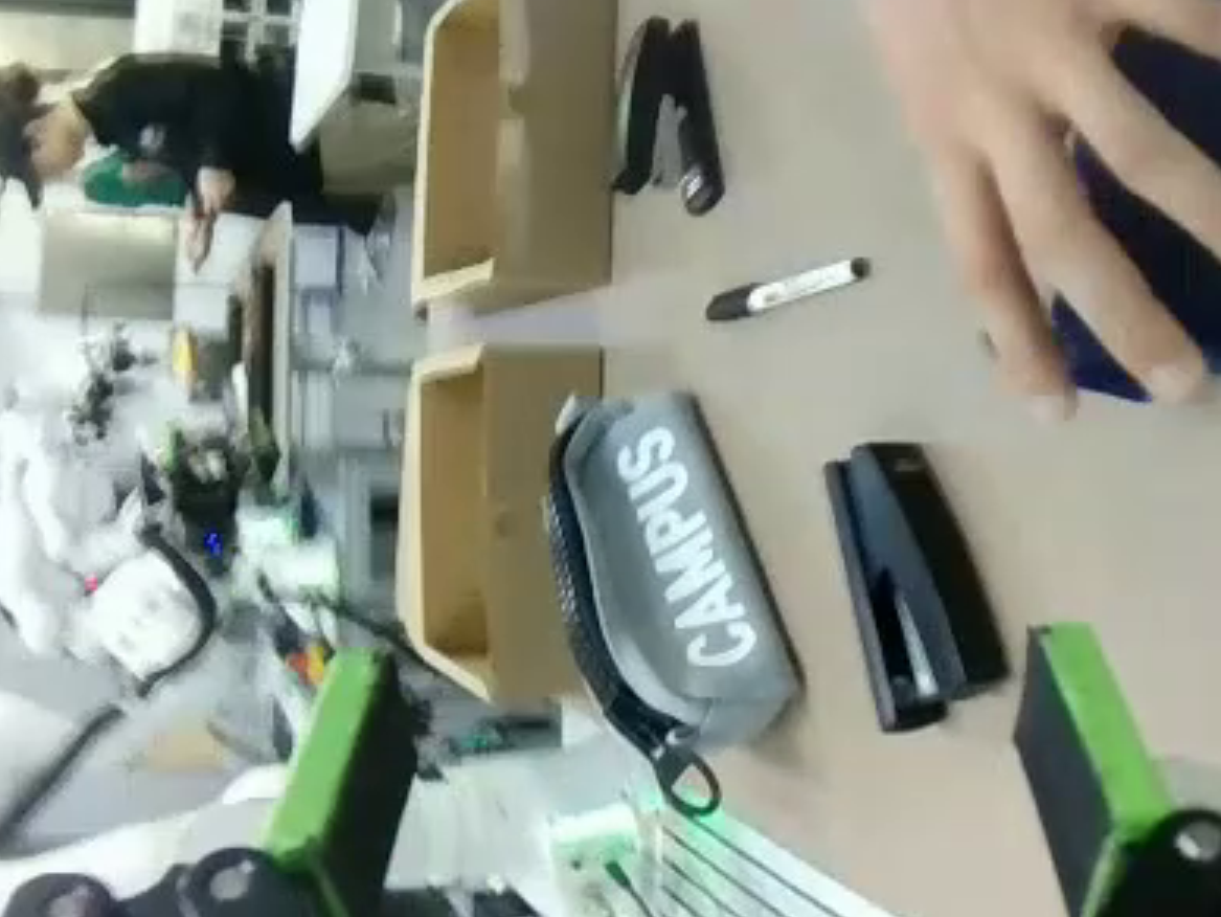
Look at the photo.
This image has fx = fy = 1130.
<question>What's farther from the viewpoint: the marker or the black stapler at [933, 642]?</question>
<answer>marker</answer>
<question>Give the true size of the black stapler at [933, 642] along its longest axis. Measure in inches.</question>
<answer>4</answer>
